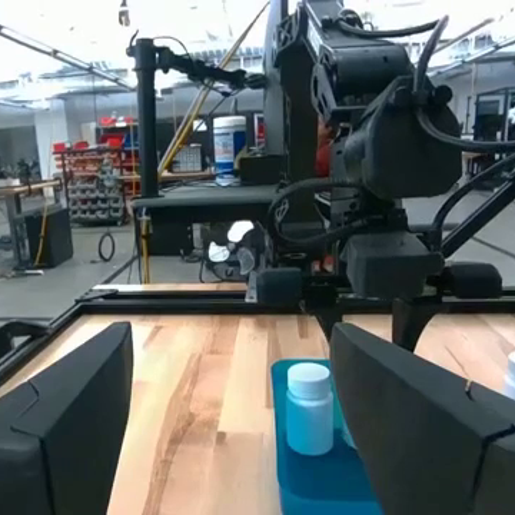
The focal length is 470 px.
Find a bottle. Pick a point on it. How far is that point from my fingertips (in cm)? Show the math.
Where the fingertips would meet: pixel (234, 342), depth ≈ 11.0 cm
Bottle: pixel (309, 394), depth ≈ 37.0 cm
Forward = object depth − fingertip depth = 37.0 − 11.0 = 26.0 cm
Right of the fingertips ≈ 8.4 cm
Down from the fingertips ≈ 8.7 cm
Total distance = √(forward² + right² + down²) = √(26.0² + 8.4² + 8.7²) = 28.7 cm
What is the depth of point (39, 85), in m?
4.78
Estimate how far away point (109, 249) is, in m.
4.38
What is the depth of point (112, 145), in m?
4.80
